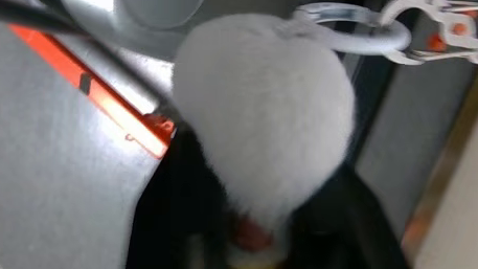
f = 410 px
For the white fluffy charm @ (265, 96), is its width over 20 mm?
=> yes
